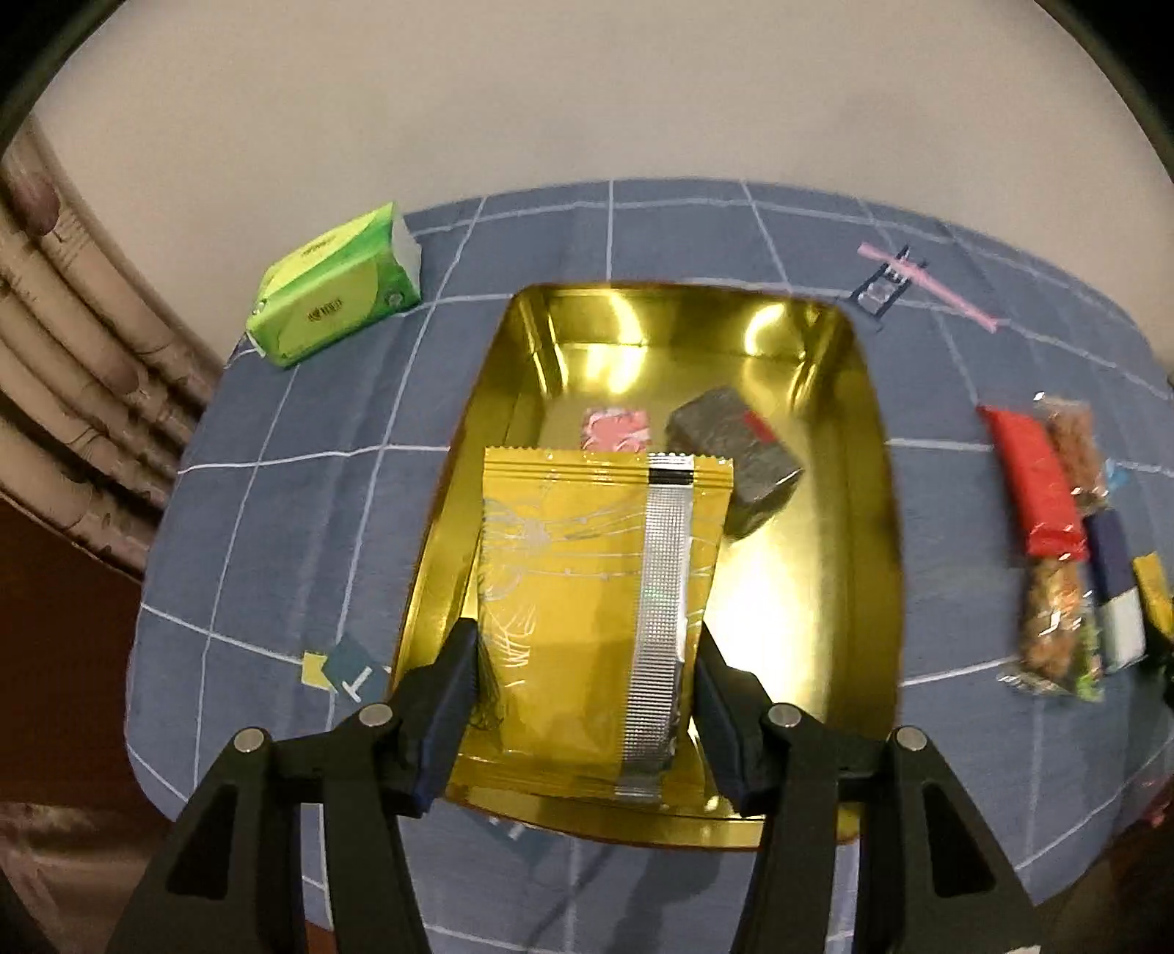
> Ignore everything else; how wide is the yellow snack packet @ (x=596, y=548)?
The span of the yellow snack packet @ (x=596, y=548) from edge to edge is 52 mm.
> Which has the larger distance to the camera, the yellow snack packet @ (x=596, y=548) or the green tissue pack?
Out of the yellow snack packet @ (x=596, y=548) and the green tissue pack, the one further from the camera is the green tissue pack.
> How much distance lies between the green tissue pack @ (x=356, y=273) and the yellow snack packet @ (x=596, y=548), point to point?
The 3D distance between the green tissue pack @ (x=356, y=273) and the yellow snack packet @ (x=596, y=548) comes to 282 mm.
